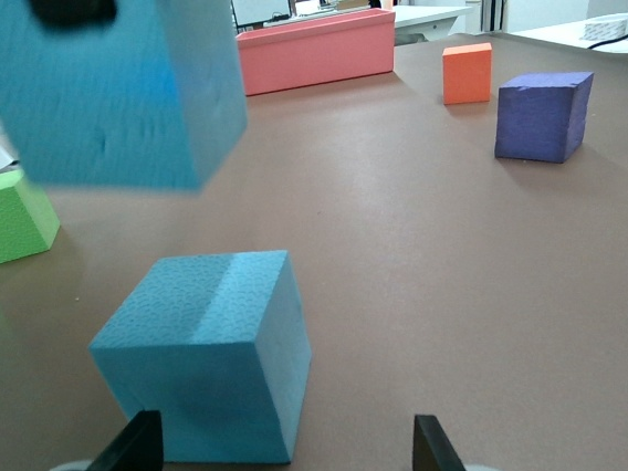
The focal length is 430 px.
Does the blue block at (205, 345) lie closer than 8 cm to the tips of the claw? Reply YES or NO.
YES.
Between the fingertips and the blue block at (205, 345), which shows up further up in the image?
The blue block at (205, 345).
